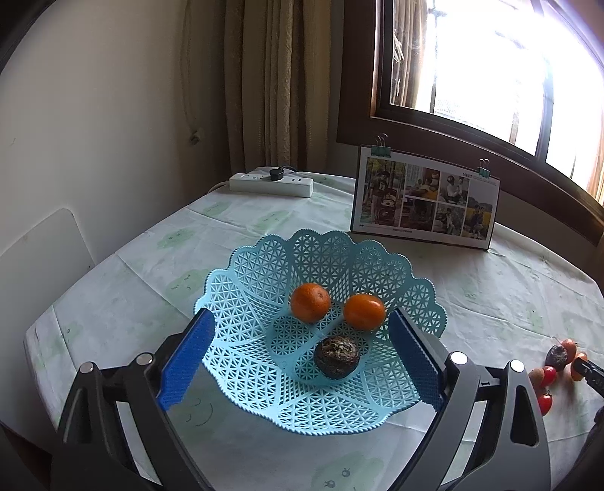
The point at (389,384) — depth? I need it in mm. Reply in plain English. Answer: The depth of the point at (389,384) is 153 mm.
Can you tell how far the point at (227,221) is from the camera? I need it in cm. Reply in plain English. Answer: Along the camera's viewing axis, the point at (227,221) is 39.2 cm out.
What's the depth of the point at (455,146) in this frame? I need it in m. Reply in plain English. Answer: The camera is separated from the point at (455,146) by 0.587 m.
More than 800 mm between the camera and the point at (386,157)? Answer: nope
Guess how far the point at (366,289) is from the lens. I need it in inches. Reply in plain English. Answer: Looking through the camera, the point at (366,289) is about 9.9 in away.
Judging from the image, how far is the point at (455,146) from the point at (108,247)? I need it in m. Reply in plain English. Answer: The distance of the point at (455,146) from the point at (108,247) is about 1.135 m.
